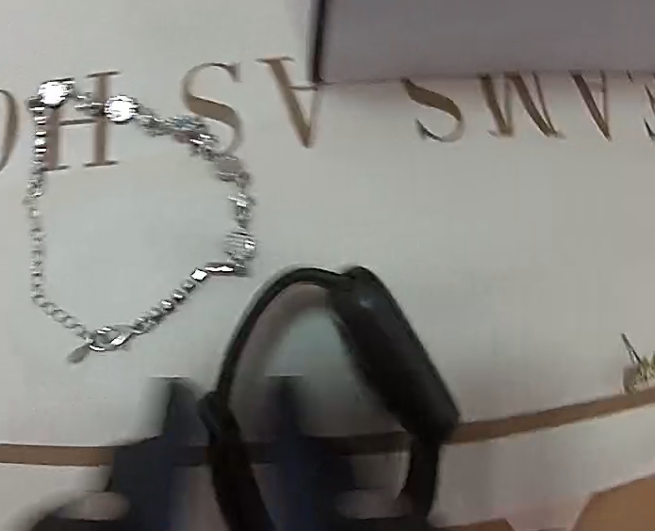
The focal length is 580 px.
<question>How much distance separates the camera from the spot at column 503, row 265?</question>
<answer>14.5 centimetres</answer>
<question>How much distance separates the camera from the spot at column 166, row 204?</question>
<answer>14.1 centimetres</answer>
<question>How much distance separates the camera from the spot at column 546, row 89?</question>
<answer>15.9 centimetres</answer>
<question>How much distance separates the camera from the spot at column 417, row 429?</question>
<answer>11.4 centimetres</answer>
